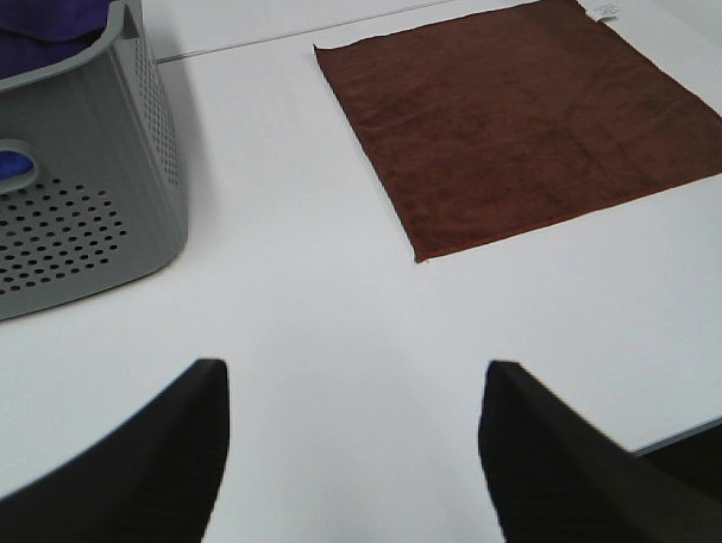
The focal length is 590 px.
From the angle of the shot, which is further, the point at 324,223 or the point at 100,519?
the point at 324,223

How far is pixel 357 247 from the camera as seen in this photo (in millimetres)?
478

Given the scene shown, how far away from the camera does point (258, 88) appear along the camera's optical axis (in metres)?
0.62

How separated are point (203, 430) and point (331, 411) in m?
0.29

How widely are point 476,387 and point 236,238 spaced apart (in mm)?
229

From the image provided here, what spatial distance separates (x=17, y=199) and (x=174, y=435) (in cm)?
33.8

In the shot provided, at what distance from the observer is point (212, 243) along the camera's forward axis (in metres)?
0.49

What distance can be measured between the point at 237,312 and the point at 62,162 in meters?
0.16

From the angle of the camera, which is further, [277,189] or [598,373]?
[277,189]

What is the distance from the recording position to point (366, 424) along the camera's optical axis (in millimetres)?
382

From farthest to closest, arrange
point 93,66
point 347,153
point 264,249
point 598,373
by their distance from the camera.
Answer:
point 347,153 → point 264,249 → point 598,373 → point 93,66

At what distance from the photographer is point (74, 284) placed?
17.17 inches

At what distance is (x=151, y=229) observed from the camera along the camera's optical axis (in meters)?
0.43

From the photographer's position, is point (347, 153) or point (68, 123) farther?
point (347, 153)

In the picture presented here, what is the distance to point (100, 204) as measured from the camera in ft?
1.29

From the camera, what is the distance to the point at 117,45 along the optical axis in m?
0.35

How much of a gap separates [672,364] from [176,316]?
35.0cm

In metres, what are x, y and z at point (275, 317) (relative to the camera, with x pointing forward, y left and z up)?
(0.437, 0.064, -0.034)

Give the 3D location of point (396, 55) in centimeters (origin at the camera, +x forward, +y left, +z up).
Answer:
(65.1, -4.0, 24.2)

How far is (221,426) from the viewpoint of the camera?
115mm

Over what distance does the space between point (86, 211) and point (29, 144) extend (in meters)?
0.06

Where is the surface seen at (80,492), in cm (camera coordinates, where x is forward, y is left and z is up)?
(7.2, 3.4, -2.6)

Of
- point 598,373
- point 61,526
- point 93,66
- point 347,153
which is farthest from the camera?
point 347,153
